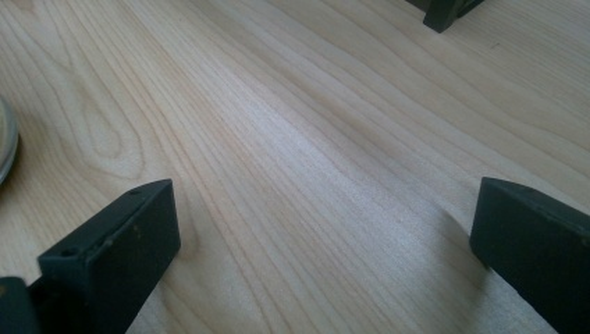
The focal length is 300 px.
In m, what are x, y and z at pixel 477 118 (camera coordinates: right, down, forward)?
(0.071, -0.019, 0.115)

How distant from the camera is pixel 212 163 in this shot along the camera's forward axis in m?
0.11

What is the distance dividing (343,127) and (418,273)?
5.5 centimetres

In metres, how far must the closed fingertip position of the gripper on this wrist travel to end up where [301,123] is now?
0.03

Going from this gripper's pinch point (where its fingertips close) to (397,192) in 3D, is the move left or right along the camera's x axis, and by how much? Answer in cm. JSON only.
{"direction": "right", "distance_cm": 2.6}

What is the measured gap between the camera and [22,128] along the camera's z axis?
0.11 metres

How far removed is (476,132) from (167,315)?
4.74 inches

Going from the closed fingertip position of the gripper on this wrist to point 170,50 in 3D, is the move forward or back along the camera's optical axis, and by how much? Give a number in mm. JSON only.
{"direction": "forward", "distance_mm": 19}

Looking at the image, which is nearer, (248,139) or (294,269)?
(294,269)

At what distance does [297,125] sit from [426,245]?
0.196ft

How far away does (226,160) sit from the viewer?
0.350ft

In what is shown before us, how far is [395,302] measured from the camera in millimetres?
86

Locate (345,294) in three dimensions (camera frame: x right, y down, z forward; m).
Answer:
(0.015, 0.036, 0.087)

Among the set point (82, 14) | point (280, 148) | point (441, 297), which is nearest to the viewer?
point (441, 297)

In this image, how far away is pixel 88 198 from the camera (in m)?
0.10

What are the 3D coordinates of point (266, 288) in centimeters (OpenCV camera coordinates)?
(-0.8, 3.5, 8.7)

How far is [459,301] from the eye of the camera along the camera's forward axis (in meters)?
0.09

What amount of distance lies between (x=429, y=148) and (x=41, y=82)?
15.6 centimetres

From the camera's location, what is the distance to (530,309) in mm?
82

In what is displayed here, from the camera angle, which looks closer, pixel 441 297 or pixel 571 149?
pixel 441 297

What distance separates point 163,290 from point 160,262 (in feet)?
0.07

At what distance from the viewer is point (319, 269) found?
0.294 ft

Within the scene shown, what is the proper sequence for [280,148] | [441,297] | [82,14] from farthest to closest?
[82,14]
[280,148]
[441,297]

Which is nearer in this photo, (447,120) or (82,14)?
(447,120)

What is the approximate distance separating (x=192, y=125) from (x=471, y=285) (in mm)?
106

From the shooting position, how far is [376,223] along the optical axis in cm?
9.6

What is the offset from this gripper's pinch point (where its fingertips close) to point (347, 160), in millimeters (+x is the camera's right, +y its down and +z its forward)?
(10, -11, -6)
